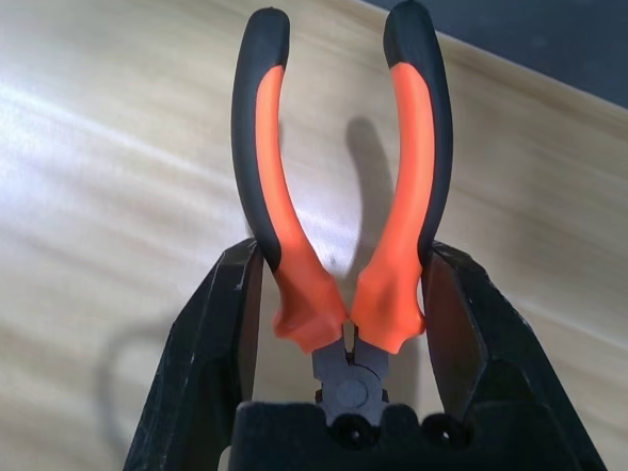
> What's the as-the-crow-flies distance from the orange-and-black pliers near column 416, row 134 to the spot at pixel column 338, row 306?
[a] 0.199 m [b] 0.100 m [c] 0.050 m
c
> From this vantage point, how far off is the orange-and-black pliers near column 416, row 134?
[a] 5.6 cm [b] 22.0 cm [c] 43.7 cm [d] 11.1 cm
d
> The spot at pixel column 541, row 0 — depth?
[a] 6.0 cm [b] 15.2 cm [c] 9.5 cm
b
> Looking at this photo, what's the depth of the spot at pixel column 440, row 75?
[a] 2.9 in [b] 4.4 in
b
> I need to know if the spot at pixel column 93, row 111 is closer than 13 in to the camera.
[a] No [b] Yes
b
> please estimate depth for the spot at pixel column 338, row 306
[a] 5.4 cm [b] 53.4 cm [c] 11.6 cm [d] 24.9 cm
c
